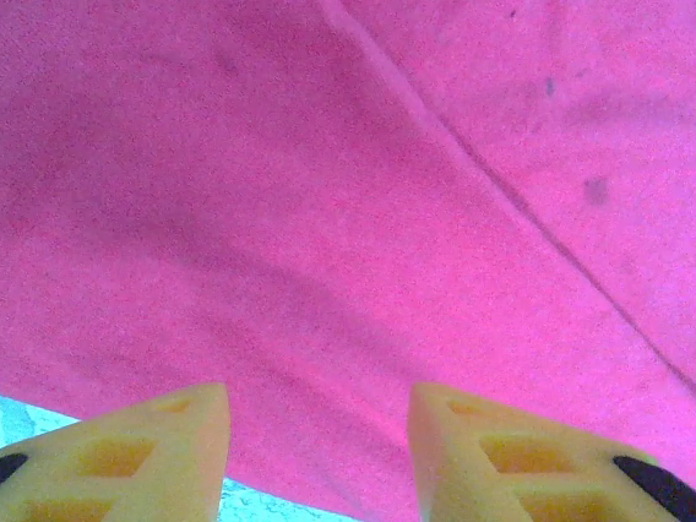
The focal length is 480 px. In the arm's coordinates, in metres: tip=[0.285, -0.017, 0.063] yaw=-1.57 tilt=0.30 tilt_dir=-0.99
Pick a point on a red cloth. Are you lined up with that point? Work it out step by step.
Red cloth: pixel (320, 173)
Going straight down, the gripper lands at: (273, 301)
Offset right in the image ≈ 0.013 m
Offset up in the image ≈ 0.038 m
Image right, in the arm's axes = (cos(yaw), sin(yaw)) = (cos(-1.57), sin(-1.57)) = (0.001, -1.000)
Image up, in the arm's axes = (-sin(yaw), cos(yaw)) = (1.000, 0.001)
Move = offset right * image right + offset up * image up = 0.013 * (0.001, -1.000) + 0.038 * (1.000, 0.001) = (0.038, -0.013) m
Target = tip + move = (0.285, -0.017) + (0.038, -0.013) = (0.323, -0.030) m
Length of the move = sqrt(0.038^2 + (-0.013)^2) = 0.040 m
Lined up (within 0.02 m)? 0.040 >= 0.02, so no
